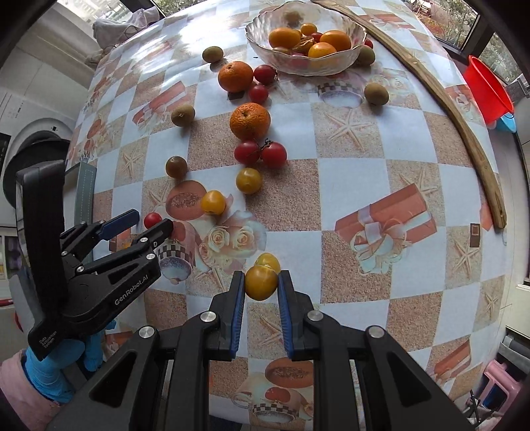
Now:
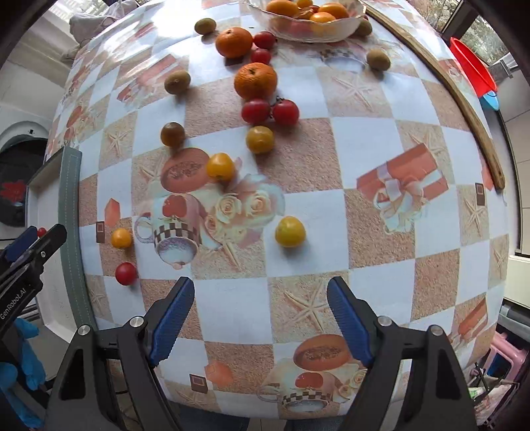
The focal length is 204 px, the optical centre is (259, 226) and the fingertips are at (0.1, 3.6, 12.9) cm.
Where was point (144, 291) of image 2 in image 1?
[146, 298]
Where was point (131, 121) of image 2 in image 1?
[143, 146]
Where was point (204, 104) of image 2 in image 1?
[206, 139]
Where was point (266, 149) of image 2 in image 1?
[253, 191]
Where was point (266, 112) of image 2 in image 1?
[256, 154]
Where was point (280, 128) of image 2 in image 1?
[268, 169]
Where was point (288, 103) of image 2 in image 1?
[276, 146]
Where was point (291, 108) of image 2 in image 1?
[279, 151]
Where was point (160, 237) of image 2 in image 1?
[163, 255]
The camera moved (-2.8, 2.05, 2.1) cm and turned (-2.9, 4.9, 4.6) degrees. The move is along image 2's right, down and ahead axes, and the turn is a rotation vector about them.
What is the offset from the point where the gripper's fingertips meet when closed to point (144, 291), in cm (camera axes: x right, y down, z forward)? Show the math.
Match in image 1: (146, 298)
Lens distortion: too large to triangulate
Estimated depth ~ 17.6 cm
Right of the camera ~ -11.7 cm
Down from the camera ~ 6.6 cm
From the fingertips = (right, down, depth) - fingertips = (-11.7, 6.6, 17.6) - (0.1, 3.6, 12.9) = (-11.8, 3.0, 4.7) cm
If I closed now, would that point be between the fingertips? no
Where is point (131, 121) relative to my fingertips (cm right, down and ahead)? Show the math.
Match in image 1: (143, 146)
Lens distortion: too large to triangulate
Estimated depth ~ 17.8 cm
Right of the camera ~ -14.8 cm
Down from the camera ~ -12.1 cm
From the fingertips = (right, down, depth) - fingertips = (-14.8, -12.1, 17.8) - (0.1, 3.6, 12.9) = (-14.9, -15.7, 4.9) cm
If I closed now, would that point be between the fingertips? no
